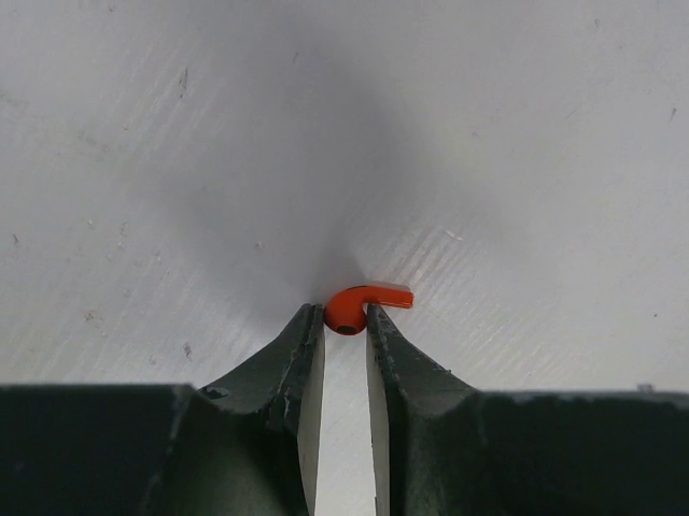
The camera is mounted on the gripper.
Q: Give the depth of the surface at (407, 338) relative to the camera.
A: 15.8 cm
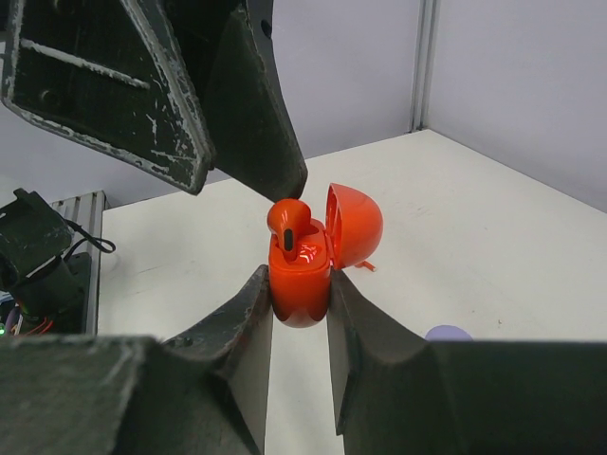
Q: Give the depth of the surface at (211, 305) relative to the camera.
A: 44.5 cm
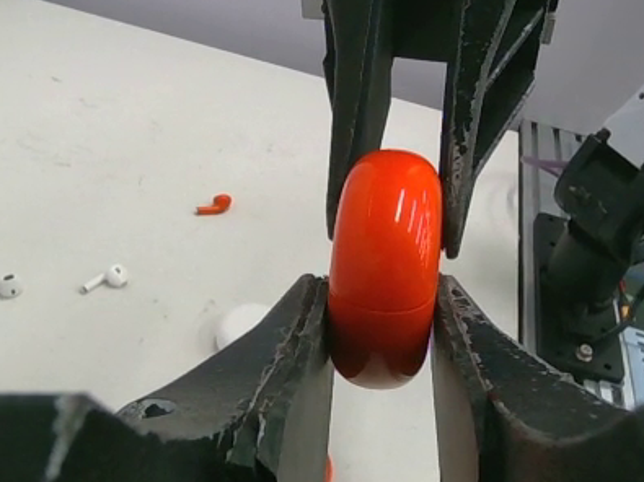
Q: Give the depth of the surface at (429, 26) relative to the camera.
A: 18.8 cm
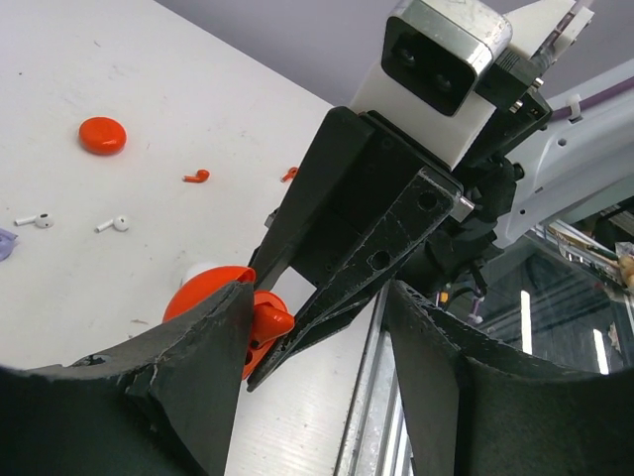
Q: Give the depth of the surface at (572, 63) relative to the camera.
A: 56.9 cm
